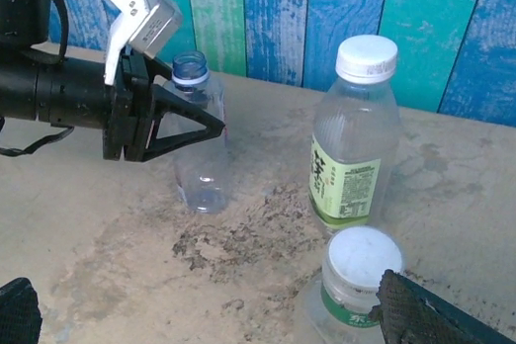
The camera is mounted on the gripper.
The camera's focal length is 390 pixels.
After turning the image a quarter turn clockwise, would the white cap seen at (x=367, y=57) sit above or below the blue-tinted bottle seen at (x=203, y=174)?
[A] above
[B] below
[B]
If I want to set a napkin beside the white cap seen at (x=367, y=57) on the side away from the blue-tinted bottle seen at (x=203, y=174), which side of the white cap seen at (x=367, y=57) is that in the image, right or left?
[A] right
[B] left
[A]
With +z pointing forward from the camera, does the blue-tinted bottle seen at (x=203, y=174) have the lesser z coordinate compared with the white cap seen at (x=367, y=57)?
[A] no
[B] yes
[A]
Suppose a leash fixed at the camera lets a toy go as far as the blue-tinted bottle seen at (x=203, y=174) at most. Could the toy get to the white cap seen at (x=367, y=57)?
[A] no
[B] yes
[B]
